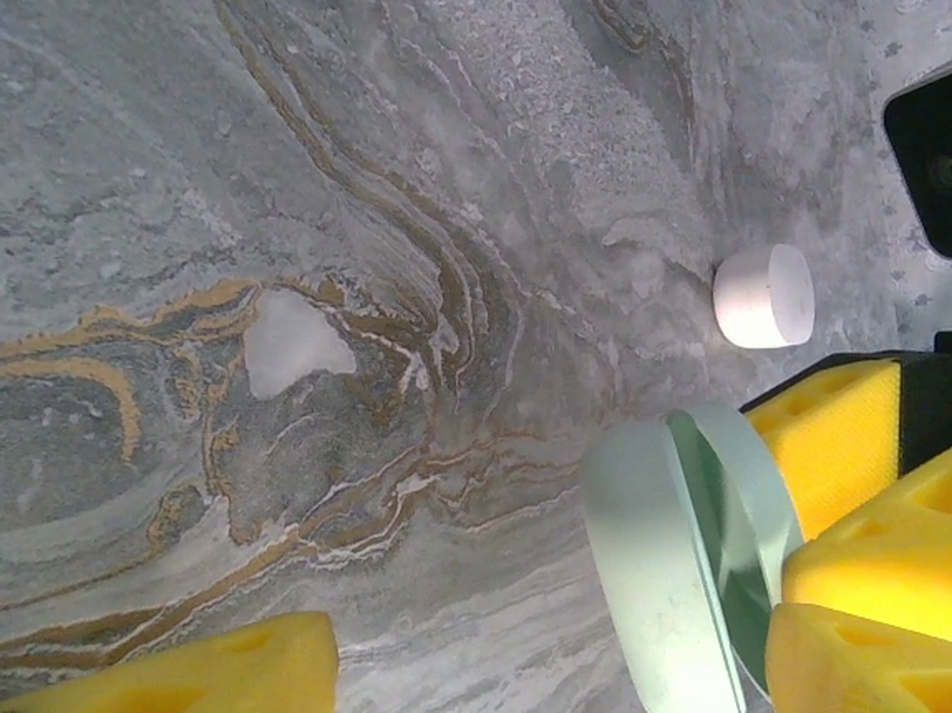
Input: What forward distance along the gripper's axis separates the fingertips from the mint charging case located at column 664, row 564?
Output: Around 1.4 cm
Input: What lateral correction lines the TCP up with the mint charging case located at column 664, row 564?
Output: 1.9 cm to the right
